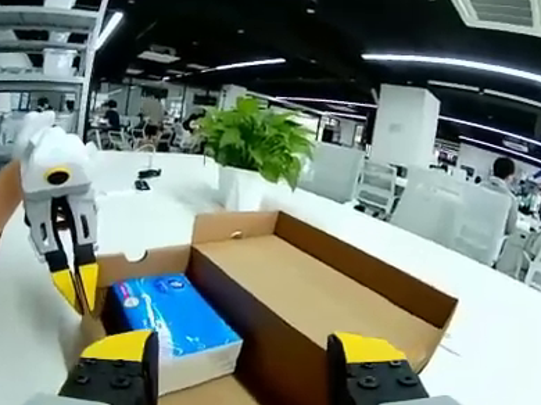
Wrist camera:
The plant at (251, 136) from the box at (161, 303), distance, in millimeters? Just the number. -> 594
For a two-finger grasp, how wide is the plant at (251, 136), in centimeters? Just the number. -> 18.7
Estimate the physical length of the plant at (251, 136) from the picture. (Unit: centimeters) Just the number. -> 31.2
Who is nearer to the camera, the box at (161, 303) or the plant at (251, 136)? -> box
